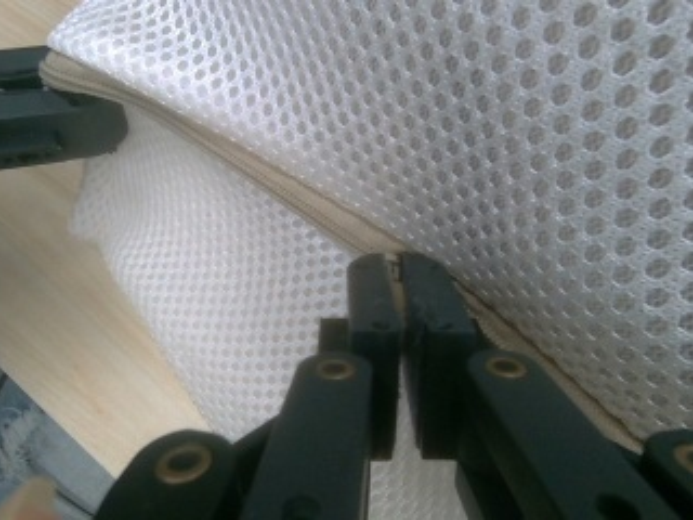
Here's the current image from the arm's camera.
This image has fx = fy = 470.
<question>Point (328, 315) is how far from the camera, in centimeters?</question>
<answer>11.9cm.</answer>
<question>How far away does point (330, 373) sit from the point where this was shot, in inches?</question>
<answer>2.7in.</answer>
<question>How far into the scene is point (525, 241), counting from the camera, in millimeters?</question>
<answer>106mm.</answer>
